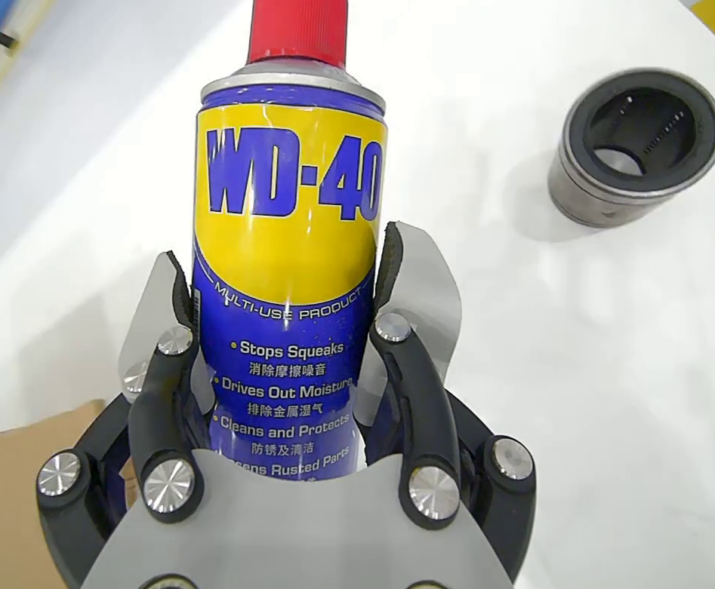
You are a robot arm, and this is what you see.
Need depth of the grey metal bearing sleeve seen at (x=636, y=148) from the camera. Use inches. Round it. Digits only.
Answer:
7
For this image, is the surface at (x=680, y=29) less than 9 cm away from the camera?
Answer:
no
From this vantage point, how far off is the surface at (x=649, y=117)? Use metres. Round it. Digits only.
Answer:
0.15
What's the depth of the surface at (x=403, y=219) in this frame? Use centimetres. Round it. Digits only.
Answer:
24
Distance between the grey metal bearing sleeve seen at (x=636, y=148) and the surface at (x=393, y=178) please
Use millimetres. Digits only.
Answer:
133
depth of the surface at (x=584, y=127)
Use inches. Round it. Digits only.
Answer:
6
